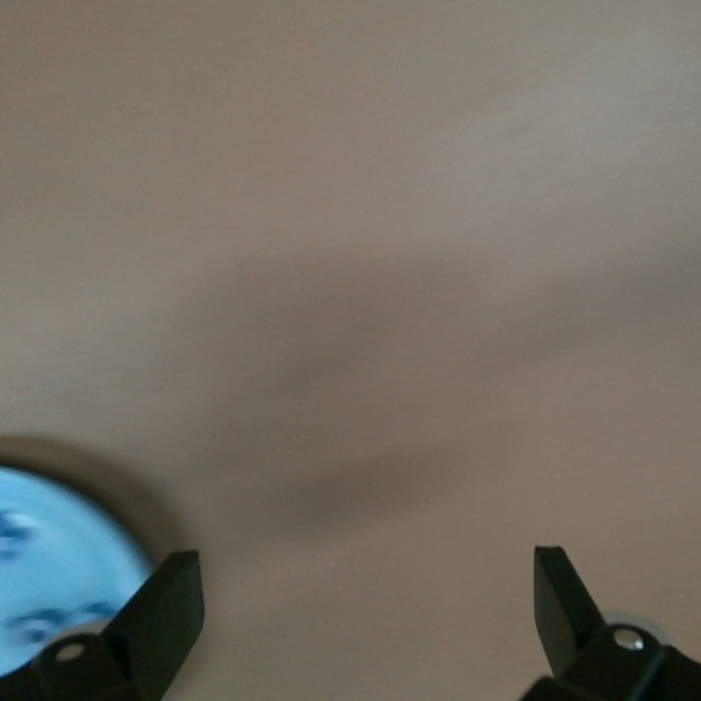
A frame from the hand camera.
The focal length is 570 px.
Question: What move in the plane perpendicular to the gripper's axis makes the tool tip face the blue plate at <37, 562> head-on?
Answer: 197 mm left; 77 mm down

Question: How far ahead of your fingertips is the blue plate at <37, 562>, counting only the way the gripper faces?
Answer: 149 mm

